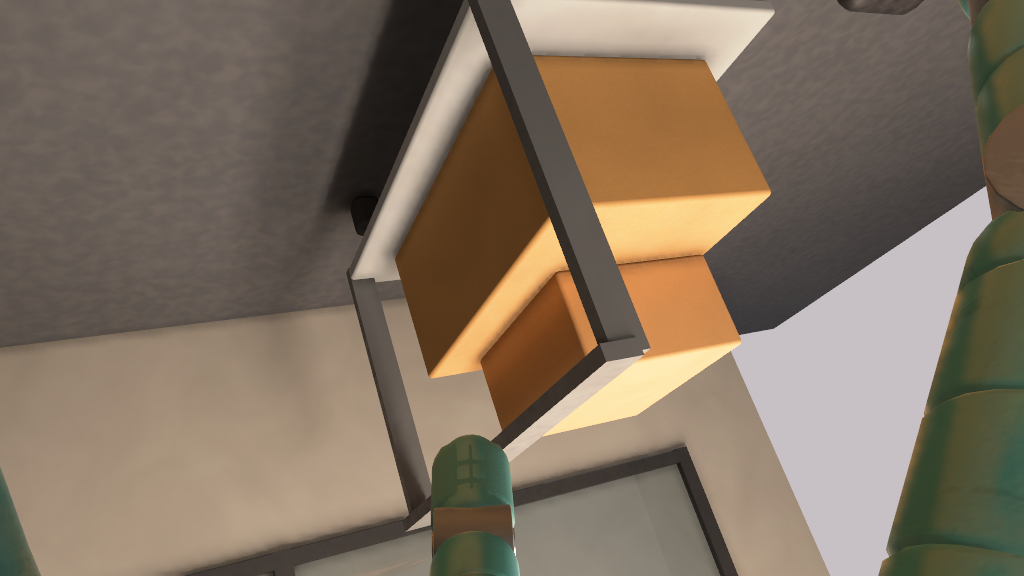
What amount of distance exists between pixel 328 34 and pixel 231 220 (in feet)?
2.561

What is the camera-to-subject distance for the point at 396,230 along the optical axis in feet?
7.169

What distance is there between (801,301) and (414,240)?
3802mm

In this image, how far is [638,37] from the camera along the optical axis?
1.746 m

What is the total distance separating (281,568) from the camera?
2.594m

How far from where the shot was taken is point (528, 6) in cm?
155.0

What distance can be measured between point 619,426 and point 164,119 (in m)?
2.153

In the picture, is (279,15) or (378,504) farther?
(378,504)

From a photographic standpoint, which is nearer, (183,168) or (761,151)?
(183,168)

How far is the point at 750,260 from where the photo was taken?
420.1 cm

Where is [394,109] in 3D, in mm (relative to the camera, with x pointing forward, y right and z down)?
(2138, -310, -470)

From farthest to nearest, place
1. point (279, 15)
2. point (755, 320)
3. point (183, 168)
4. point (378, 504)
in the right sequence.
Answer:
point (755, 320) > point (378, 504) > point (183, 168) > point (279, 15)

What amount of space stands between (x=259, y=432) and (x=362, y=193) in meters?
0.952

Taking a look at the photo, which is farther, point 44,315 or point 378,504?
point 378,504

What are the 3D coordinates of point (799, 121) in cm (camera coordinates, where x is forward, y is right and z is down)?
(293.7, 104.1, -60.3)

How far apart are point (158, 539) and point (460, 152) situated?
63.81 inches

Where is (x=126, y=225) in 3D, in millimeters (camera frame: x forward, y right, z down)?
(2233, -1061, -172)

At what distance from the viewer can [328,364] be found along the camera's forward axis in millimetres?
3009

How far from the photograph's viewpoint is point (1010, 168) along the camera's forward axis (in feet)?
0.232

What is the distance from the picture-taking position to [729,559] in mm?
3219

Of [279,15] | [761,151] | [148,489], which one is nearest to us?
[279,15]

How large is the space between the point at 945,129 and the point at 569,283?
2.479 meters

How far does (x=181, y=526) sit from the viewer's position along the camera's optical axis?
8.436 ft
